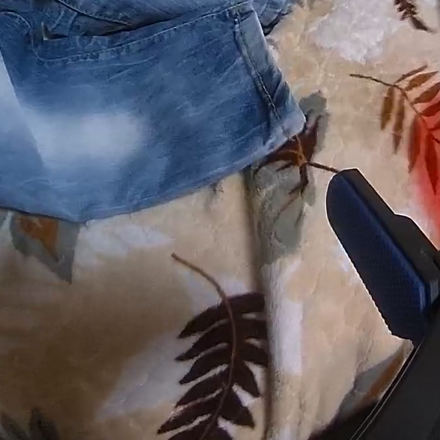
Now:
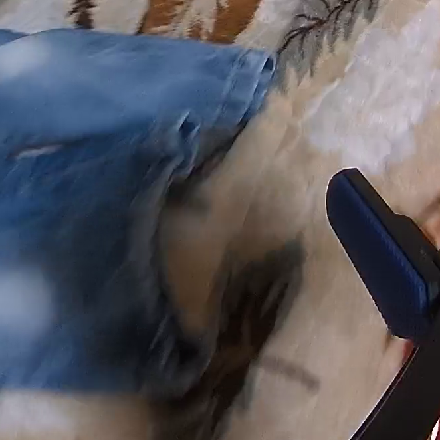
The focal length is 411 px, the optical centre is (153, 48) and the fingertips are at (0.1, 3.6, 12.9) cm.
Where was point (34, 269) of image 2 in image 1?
[121, 110]
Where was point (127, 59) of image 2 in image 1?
out of view
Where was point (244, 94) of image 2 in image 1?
out of view
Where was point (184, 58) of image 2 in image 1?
out of view
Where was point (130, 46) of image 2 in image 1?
out of view
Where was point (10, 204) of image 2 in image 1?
[93, 64]
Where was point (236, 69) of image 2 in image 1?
out of view
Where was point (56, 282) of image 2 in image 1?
[146, 114]
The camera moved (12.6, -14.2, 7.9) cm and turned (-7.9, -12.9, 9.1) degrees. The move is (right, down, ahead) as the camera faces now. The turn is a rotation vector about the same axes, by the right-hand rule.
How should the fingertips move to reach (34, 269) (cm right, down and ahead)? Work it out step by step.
Match in image 1: (121, 110)
Lens distortion: too large to triangulate
Depth by eye ≈ 22.9 cm
Right of the camera ≈ -7.6 cm
Down from the camera ≈ 14.2 cm
From the fingertips = (right, down, depth) - fingertips = (-7.6, 14.2, 22.9) - (0.1, 3.6, 12.9) = (-7.7, 10.6, 10.0) cm
Is that point where the fingertips would close? no
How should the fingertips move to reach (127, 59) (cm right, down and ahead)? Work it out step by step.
Match in image 1: out of view, so can't triangulate
Depth by eye ≈ 27.0 cm
Right of the camera = (x - centre x) * depth / focal length = (127 - 153) * 27.0 / 411 = -1.7 cm
Down from the camera = (y - centre y) * depth / focal length = (59 - 48) * 27.0 / 411 = 0.7 cm
From the fingertips = (right, down, depth) - fingertips = (-1.7, 0.7, 27.0) - (0.1, 3.6, 12.9) = (-1.8, -2.9, 14.1) cm
Is that point where the fingertips would close? no
